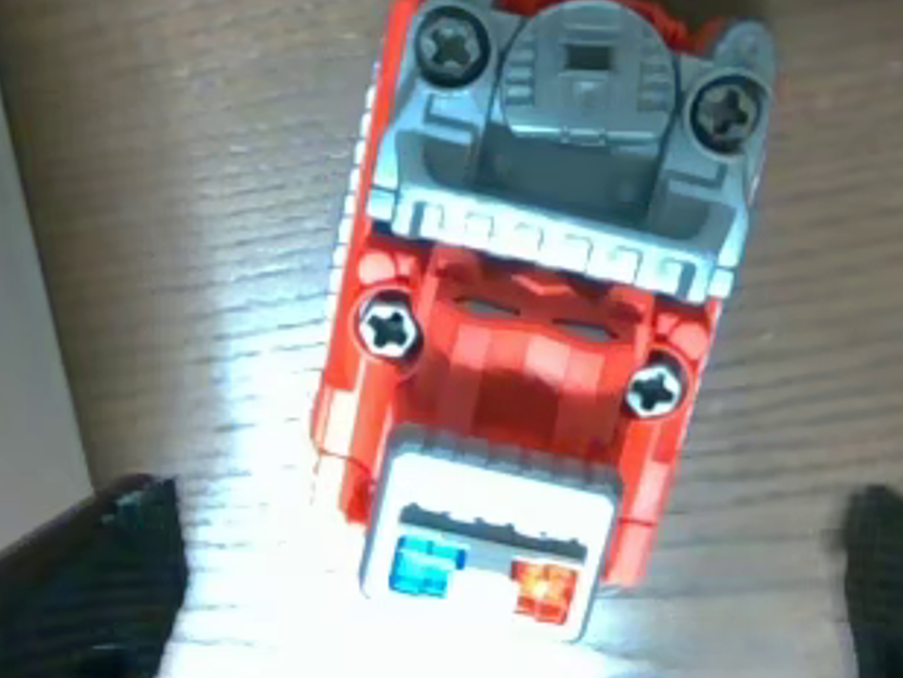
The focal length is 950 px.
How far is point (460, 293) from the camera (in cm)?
13.6
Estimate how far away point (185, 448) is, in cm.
21.0
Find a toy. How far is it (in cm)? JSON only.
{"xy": [559, 153], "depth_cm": 13.5}
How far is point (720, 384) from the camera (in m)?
0.201
